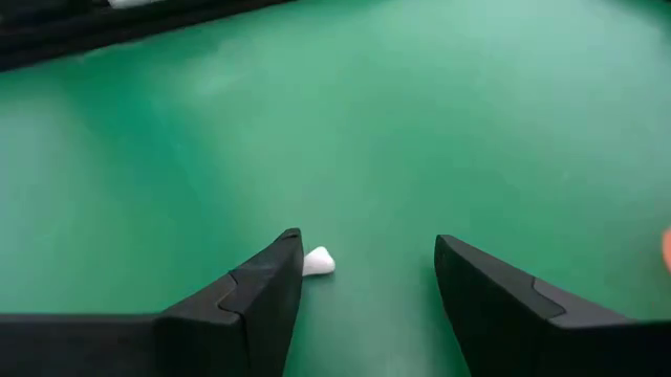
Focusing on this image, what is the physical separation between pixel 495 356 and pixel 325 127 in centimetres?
10.0

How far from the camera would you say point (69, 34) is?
0.174m

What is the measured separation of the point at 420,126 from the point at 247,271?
9.5 centimetres

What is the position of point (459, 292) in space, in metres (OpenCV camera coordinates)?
(0.031, 0.027, 0.087)

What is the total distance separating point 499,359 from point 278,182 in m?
0.088

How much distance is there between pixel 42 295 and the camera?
0.103 metres

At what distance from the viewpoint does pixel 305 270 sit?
0.106 m

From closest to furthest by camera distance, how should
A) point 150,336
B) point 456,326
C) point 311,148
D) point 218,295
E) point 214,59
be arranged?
point 150,336 → point 218,295 → point 456,326 → point 311,148 → point 214,59

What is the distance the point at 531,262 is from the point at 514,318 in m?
0.049

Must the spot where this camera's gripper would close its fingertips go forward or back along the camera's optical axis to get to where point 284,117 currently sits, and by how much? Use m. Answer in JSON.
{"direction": "forward", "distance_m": 0.034}

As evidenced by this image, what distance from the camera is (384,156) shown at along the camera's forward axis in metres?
0.131

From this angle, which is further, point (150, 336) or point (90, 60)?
point (90, 60)

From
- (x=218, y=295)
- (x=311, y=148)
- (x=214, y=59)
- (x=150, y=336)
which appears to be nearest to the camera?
(x=150, y=336)

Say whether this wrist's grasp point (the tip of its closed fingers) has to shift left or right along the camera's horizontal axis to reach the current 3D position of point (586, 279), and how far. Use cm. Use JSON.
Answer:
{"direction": "right", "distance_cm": 6.6}

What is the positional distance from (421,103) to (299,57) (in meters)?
0.065

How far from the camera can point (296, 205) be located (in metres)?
0.120

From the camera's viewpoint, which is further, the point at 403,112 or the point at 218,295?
the point at 403,112

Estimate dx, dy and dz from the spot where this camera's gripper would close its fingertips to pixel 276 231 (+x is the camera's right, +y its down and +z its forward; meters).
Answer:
(-0.032, -0.004, 0.006)

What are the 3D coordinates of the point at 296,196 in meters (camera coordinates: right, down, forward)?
(-0.015, 0.002, 0.122)

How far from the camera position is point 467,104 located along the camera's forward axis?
0.146 meters

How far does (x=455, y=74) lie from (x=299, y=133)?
0.260 ft

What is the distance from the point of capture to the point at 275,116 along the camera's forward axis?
144mm

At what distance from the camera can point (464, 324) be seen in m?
0.085

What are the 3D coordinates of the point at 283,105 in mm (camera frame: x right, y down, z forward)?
(-24, -37, 148)

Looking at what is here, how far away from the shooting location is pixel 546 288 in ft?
0.220

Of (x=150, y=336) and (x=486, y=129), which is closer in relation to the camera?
(x=150, y=336)

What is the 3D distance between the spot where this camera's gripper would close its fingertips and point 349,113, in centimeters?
6.2
